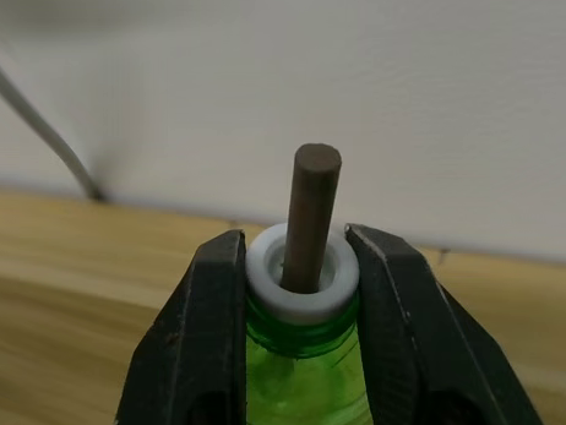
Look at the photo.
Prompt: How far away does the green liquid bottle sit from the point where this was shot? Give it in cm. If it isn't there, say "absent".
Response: 9.2

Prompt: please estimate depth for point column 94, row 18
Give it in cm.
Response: 17.8

